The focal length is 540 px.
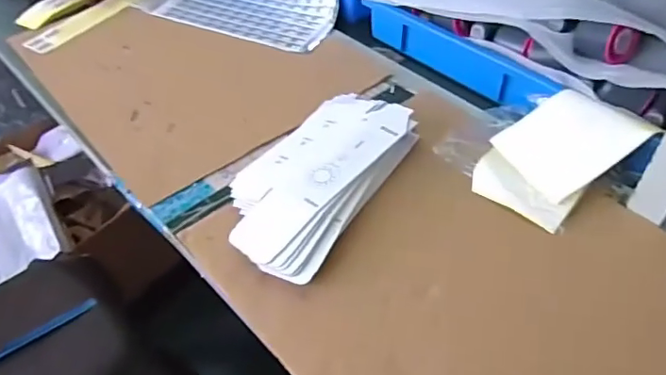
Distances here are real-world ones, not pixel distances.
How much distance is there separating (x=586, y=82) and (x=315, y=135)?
342 mm

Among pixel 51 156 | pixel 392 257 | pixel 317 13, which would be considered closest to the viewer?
pixel 392 257

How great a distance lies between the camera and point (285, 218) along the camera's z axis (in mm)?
575

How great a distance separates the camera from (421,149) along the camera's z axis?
69.7 cm

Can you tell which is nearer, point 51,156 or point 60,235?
point 60,235

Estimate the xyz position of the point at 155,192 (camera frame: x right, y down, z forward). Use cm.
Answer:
(-22.8, 0.7, 69.5)

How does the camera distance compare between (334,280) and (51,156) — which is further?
(51,156)

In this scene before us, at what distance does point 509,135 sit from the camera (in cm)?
67.9

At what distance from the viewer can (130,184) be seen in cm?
69.9

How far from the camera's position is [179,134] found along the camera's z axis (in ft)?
2.434

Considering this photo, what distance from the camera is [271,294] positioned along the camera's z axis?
21.87 inches

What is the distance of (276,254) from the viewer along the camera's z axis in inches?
21.88

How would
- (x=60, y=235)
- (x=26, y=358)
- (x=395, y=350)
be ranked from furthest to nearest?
(x=60, y=235) > (x=26, y=358) > (x=395, y=350)

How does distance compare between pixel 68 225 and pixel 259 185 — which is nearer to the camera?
pixel 259 185

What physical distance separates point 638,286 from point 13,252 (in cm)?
116.2

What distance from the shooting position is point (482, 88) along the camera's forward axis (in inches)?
31.02

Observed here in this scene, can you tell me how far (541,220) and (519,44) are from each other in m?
0.259

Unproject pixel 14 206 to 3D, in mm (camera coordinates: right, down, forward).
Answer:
(-694, 42, 1179)

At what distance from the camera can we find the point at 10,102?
2028 mm

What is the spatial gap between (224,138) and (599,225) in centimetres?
47.6

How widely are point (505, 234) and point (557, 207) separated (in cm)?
6.9

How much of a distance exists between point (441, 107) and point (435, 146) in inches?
4.04

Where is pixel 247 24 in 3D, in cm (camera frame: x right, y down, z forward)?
(-15.0, -28.7, 94.8)
